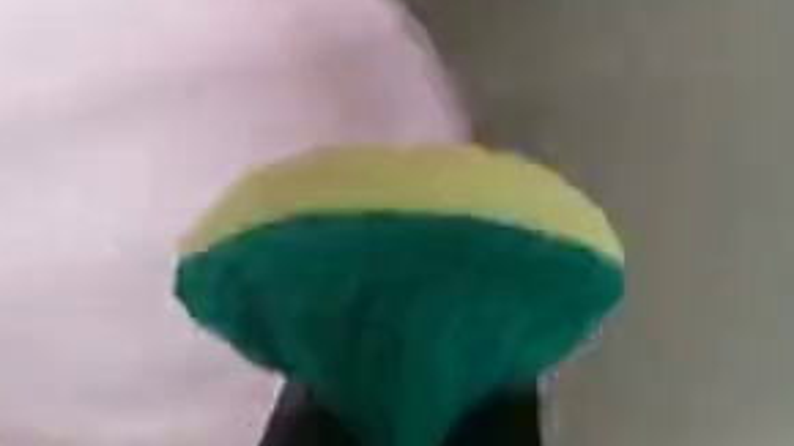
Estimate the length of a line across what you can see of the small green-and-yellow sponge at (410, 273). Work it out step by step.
Real size ~ 4.6 cm
Opposite edges: (278, 164), (537, 379)
Size in pixels = sqrt((537 - 278)**2 + (379 - 164)**2) = 337 px
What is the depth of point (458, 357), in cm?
13.0
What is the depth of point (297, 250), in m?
0.134
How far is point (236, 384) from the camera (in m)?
0.306
